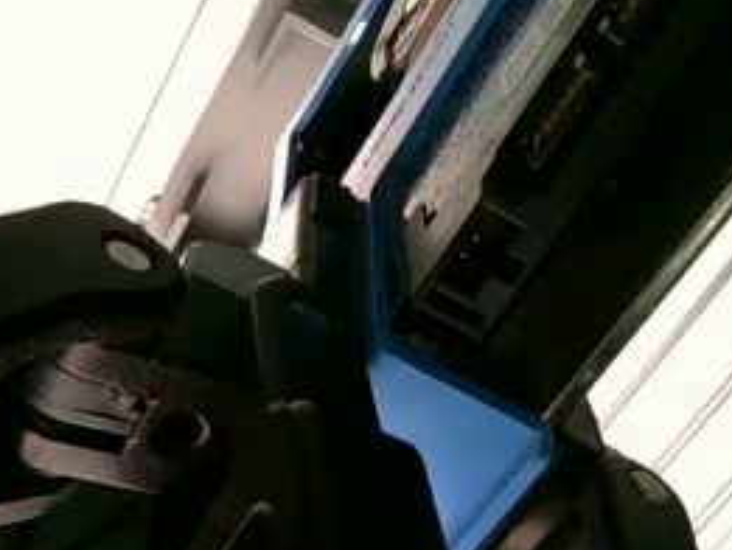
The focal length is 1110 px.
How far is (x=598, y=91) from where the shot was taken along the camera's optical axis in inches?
5.06

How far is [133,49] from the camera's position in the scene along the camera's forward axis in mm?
469

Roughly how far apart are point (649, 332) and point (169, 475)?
0.438 m

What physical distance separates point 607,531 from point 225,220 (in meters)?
0.389

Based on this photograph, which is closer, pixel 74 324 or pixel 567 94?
pixel 74 324

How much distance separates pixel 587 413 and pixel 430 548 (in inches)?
2.31

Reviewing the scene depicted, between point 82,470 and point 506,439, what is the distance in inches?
2.05

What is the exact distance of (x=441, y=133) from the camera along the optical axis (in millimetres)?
155

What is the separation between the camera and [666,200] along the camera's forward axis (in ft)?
0.425

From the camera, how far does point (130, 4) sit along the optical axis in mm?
461

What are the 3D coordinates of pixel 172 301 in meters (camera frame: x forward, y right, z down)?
(0.110, -0.019, 0.003)

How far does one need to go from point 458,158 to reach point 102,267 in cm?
5.6

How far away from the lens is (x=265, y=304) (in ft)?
0.385

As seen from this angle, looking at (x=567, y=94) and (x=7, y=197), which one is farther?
(x=7, y=197)

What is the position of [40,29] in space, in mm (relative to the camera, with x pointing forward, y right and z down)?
(466, -136, -102)

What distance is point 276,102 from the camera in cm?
46.8

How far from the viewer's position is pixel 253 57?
464 mm

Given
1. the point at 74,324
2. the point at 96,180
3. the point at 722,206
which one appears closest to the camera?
the point at 74,324

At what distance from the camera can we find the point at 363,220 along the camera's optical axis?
155 mm

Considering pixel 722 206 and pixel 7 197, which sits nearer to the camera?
pixel 722 206

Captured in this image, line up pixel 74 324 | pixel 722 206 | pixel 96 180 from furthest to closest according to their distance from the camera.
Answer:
1. pixel 96 180
2. pixel 722 206
3. pixel 74 324

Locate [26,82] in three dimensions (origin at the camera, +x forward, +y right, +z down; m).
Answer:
(0.476, -0.145, -0.081)
